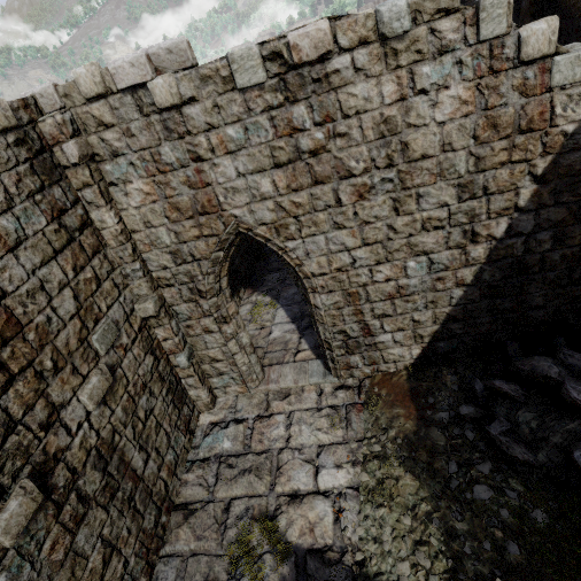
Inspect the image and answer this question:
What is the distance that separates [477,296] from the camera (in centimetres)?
674

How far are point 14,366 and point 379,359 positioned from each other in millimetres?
6254

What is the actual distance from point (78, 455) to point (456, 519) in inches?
217

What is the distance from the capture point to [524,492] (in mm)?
5518

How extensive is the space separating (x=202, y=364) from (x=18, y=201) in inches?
186

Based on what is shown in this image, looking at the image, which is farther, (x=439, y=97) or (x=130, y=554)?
(x=130, y=554)

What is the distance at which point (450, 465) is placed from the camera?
6.11 meters

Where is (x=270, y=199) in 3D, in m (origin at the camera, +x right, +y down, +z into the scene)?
(-0.32, -1.51, 5.93)

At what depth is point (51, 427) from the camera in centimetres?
496

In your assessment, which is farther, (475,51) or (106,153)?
(106,153)

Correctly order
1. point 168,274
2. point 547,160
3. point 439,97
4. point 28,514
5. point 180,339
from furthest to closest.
point 180,339, point 168,274, point 547,160, point 439,97, point 28,514

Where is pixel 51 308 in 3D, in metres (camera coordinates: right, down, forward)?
(-3.33, 0.23, 5.16)

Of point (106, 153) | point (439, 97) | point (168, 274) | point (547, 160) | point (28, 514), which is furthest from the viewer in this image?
point (168, 274)

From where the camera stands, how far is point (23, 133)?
5.07 meters

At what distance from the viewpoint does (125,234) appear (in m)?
6.37

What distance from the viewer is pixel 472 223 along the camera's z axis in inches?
232

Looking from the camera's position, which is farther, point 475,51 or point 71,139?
point 71,139

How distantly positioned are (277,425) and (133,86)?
6.65 meters

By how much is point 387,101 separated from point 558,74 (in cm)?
216

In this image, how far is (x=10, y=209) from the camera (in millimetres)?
4758

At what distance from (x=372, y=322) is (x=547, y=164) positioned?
12.6 ft

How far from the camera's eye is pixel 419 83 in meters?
4.84

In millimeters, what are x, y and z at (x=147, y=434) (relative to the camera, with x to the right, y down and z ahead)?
(-2574, 2572, 6808)
